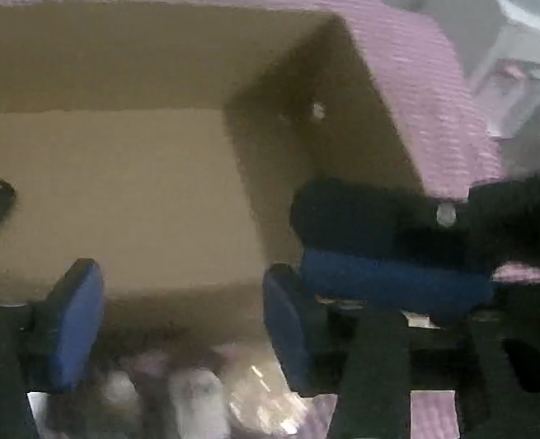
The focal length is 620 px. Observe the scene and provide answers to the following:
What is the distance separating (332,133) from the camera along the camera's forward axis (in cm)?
45.9

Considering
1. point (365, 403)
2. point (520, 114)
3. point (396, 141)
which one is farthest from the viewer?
point (520, 114)

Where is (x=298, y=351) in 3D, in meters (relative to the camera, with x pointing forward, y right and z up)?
(0.104, 0.005, -0.023)

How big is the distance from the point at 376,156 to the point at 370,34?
0.770 ft

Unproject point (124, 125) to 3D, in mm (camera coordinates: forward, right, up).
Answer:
(453, -109, 70)

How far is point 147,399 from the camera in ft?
1.160

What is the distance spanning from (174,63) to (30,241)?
6.46 inches

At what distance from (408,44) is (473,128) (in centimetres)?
11.3

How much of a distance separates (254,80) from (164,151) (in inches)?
3.54

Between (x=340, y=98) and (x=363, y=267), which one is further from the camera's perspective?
(x=340, y=98)

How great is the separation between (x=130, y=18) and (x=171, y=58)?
5.1cm

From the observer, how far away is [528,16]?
3.275 ft

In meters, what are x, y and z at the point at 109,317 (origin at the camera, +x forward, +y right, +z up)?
(0.293, -0.077, -0.049)

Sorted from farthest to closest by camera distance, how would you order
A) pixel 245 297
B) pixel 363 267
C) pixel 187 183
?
pixel 187 183 > pixel 245 297 > pixel 363 267

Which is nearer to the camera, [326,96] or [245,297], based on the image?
[245,297]

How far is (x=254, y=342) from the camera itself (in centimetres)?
38.4

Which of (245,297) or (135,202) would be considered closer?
(245,297)

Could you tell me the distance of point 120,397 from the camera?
0.896 ft

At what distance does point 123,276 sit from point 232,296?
0.354ft

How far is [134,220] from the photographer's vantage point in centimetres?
41.3

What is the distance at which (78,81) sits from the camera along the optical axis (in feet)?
1.376

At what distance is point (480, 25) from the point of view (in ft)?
3.444

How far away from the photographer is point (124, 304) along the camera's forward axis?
283mm
